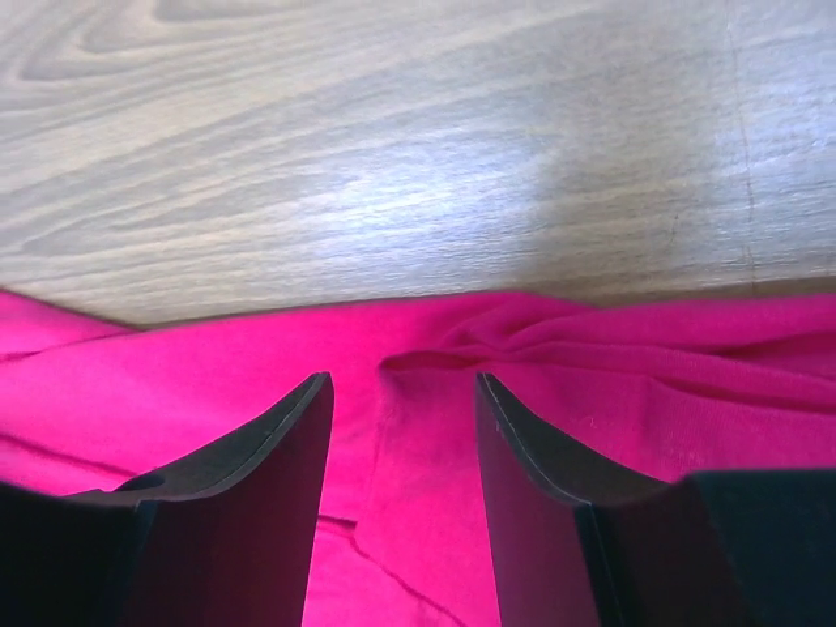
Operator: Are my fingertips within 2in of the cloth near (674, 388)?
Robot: No
